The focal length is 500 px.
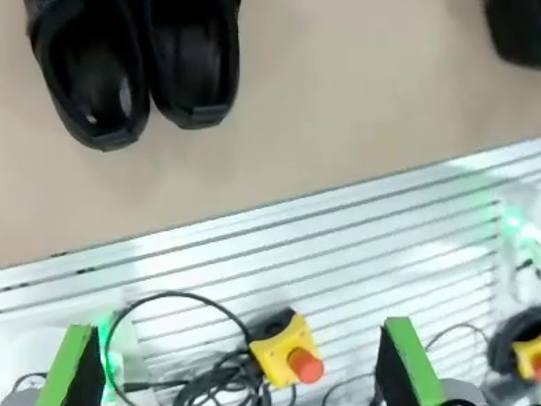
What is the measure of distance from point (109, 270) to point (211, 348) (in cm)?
18.2

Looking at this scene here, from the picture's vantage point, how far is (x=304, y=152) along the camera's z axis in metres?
0.48

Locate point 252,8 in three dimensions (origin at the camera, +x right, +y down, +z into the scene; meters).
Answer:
(-0.015, -0.173, 0.424)

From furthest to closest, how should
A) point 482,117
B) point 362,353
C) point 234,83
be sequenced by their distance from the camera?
1. point 362,353
2. point 482,117
3. point 234,83

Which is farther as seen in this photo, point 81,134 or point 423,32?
point 423,32

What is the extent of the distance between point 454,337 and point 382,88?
52.4cm

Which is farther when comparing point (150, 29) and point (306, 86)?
point (306, 86)

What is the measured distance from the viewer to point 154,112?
16.75 inches

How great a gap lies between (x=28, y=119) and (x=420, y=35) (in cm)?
38.8

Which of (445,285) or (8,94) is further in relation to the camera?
(445,285)

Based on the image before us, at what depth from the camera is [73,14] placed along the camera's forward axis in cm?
30.2

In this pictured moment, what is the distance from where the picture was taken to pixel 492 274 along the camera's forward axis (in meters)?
0.79

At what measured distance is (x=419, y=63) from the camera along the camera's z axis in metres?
0.49

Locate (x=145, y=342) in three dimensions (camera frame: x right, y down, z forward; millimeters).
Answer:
(-165, 186, 634)

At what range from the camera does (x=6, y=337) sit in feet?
1.88

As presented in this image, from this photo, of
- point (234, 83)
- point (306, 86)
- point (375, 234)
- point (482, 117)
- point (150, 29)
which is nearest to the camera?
point (150, 29)

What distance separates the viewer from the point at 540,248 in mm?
732

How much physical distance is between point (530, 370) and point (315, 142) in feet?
2.19

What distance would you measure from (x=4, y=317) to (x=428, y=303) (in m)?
0.63

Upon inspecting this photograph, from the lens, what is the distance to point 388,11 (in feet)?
1.52

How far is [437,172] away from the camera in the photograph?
0.70 meters

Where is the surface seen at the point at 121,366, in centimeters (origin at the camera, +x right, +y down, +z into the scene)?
(-19.4, 21.8, 61.6)

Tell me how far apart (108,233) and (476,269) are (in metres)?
0.60
